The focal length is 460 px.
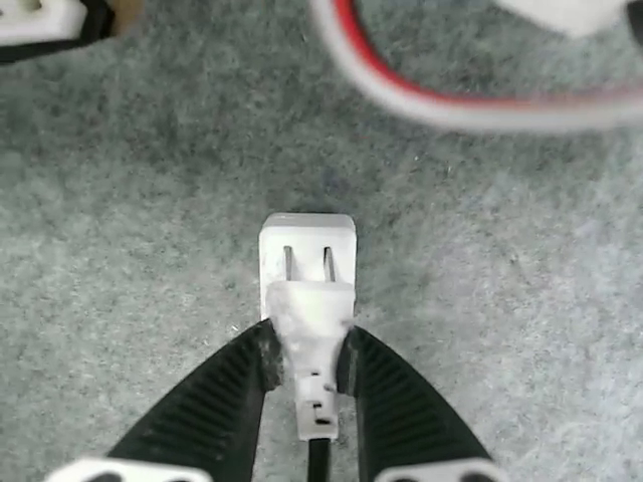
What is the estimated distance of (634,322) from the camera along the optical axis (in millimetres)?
207

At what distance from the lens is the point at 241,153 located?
5.93 inches

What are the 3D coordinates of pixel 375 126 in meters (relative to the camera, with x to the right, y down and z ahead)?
(0.020, -0.037, 0.155)

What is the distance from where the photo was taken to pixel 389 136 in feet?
0.516

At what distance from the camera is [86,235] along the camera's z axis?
152 mm

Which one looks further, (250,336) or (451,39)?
(451,39)

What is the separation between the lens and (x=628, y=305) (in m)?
0.203

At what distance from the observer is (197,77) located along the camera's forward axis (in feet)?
0.459

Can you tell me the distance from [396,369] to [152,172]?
0.099 meters

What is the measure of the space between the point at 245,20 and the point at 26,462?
188 mm

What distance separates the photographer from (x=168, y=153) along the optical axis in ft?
0.481

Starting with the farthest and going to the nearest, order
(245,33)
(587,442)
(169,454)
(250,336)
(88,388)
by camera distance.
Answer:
(587,442) → (88,388) → (245,33) → (250,336) → (169,454)

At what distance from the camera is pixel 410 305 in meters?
0.185

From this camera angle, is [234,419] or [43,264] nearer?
[234,419]

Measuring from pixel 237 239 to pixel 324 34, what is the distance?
7.3cm

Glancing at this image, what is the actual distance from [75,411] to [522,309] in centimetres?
18.5

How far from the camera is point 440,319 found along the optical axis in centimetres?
19.0

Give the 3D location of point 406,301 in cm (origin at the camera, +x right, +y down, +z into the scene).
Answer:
(3.6, 2.7, 18.4)

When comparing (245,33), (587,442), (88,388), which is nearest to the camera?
(245,33)

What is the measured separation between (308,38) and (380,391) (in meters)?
0.105

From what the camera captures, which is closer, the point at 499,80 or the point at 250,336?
the point at 250,336

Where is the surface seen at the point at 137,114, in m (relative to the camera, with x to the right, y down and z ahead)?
(-0.055, -0.037, 0.141)

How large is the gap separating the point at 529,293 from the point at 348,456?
10.6cm
